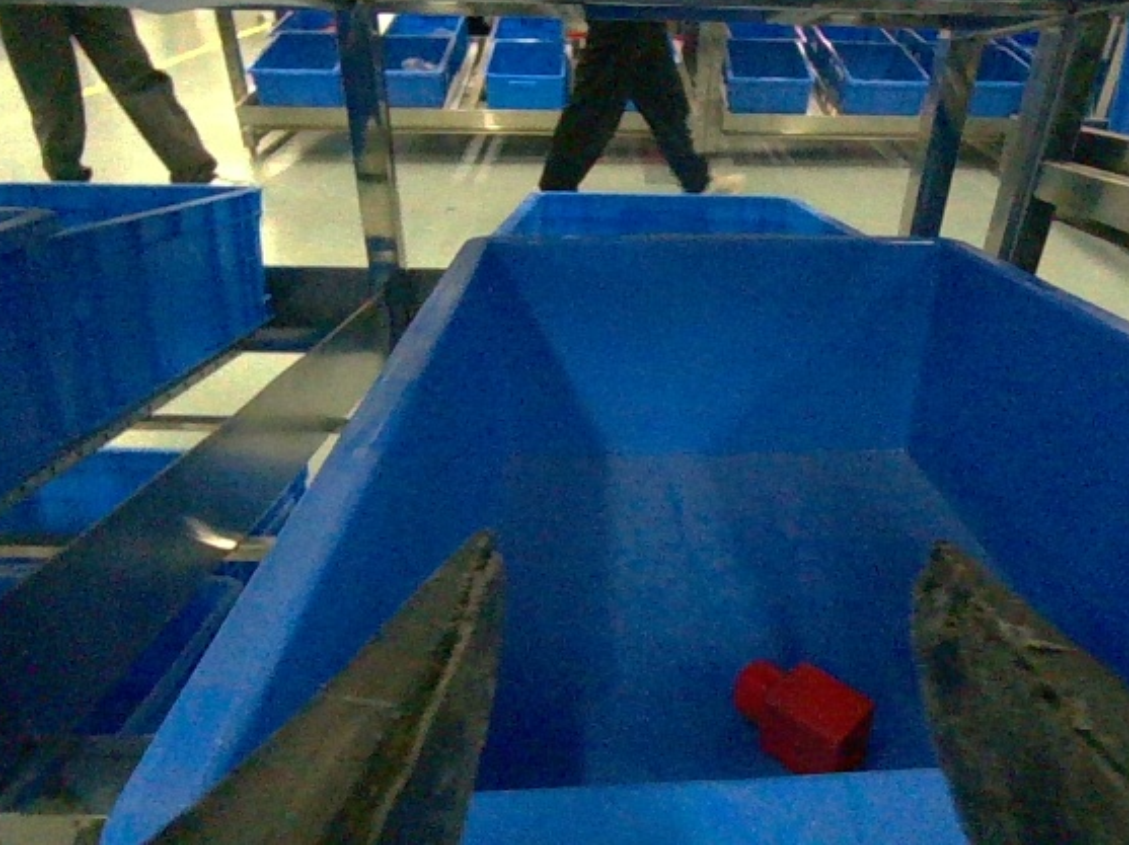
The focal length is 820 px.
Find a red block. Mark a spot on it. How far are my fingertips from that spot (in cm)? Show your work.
Where the fingertips would meet: at (697, 560), depth ≈ 10.1 cm
Red block: at (805, 716), depth ≈ 34.0 cm
Ahead = object depth − fingertip depth = 34.0 − 10.1 = 23.9 cm
Right of the fingertips ≈ 6.7 cm
Down from the fingertips ≈ 12.0 cm
Straight-line distance = √(ahead² + right² + down²) = √(23.9² + 6.7² + 12.0²) = 27.6 cm
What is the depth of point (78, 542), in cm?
41.1
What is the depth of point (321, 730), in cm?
6.7
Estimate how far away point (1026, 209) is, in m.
0.911
